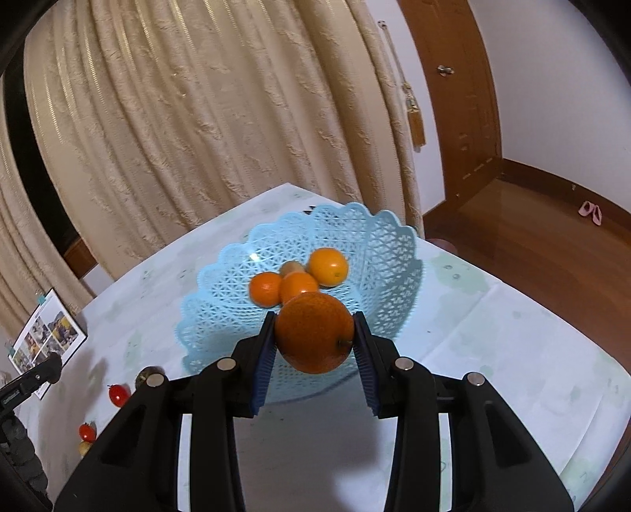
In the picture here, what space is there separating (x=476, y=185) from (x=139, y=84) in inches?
81.79

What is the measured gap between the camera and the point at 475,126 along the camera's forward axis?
1244 millimetres

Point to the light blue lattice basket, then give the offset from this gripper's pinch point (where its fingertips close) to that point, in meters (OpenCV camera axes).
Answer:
[378,240], offset (0.061, -0.054, 0.095)

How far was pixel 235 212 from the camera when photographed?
506 millimetres

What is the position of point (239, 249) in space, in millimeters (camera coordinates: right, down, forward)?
(-84, -10, 270)

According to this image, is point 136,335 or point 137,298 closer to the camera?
point 136,335

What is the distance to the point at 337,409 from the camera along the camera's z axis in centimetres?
14.5

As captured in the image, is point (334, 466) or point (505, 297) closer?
point (334, 466)

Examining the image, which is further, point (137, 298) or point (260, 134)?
point (260, 134)

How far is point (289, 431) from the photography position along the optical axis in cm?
14.0

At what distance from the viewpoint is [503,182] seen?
1578 mm

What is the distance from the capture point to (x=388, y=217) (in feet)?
0.688

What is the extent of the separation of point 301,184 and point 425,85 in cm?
92.2

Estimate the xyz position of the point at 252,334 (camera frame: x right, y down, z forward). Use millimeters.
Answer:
(-57, 72, 220)

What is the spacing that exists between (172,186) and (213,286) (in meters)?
0.479

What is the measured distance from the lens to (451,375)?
0.133m

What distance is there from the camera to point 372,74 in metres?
0.648

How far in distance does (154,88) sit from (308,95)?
497 millimetres

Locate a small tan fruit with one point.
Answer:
[290,268]
